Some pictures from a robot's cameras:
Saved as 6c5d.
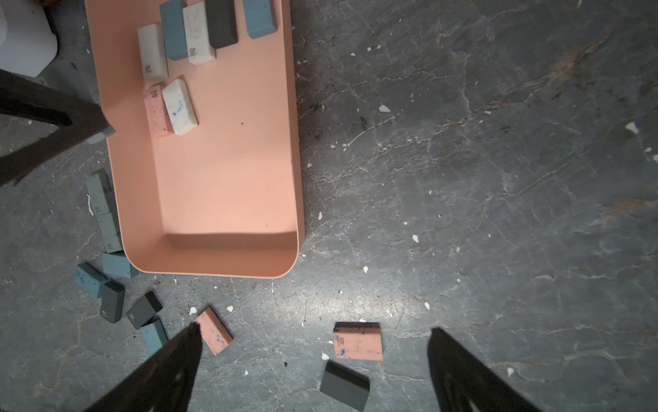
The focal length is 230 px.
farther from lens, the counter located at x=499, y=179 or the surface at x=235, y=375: surface at x=235, y=375
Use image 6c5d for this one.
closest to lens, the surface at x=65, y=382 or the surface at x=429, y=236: surface at x=429, y=236
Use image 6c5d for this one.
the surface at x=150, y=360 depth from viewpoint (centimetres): 7.4
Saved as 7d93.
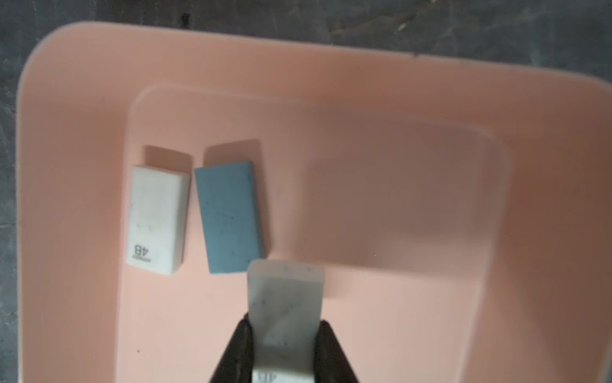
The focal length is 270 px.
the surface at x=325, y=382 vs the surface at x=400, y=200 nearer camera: surface at x=325, y=382
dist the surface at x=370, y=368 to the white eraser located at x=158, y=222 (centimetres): 11.8
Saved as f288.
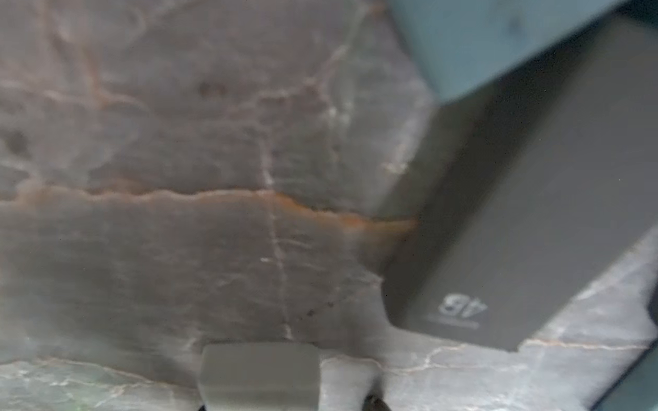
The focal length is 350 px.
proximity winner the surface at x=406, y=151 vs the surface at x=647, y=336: surface at x=406, y=151
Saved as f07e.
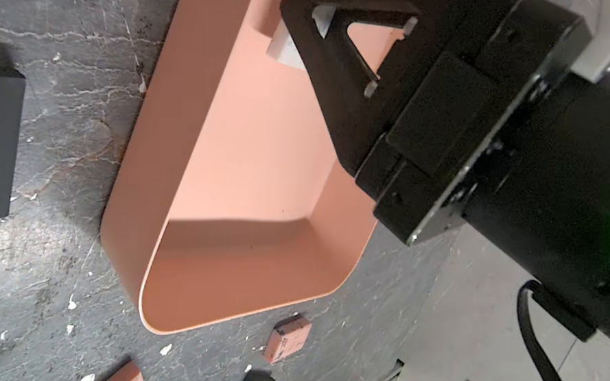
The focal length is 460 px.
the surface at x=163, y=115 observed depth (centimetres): 15.8
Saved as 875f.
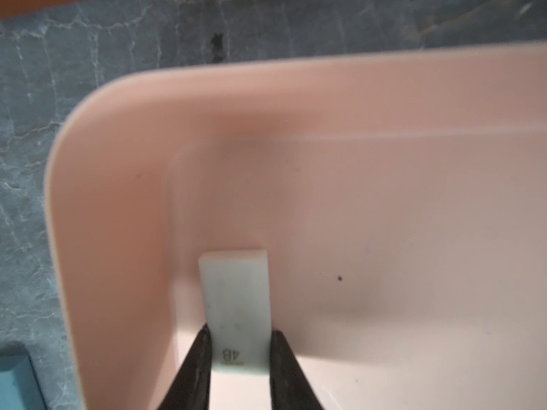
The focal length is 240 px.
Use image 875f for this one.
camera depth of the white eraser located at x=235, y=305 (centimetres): 8.2
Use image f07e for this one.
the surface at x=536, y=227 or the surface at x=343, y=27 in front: surface at x=536, y=227
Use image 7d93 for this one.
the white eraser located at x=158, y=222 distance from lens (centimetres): 11.9
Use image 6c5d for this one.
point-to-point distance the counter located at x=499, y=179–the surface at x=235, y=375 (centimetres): 32.4
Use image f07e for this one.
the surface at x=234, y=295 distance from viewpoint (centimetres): 22.7
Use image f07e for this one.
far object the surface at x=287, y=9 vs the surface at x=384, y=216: surface at x=287, y=9
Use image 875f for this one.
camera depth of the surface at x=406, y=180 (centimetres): 8.9
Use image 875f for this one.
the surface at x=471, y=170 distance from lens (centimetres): 8.9
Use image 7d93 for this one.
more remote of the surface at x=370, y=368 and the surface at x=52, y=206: surface at x=370, y=368
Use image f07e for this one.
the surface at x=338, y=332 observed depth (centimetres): 48.4
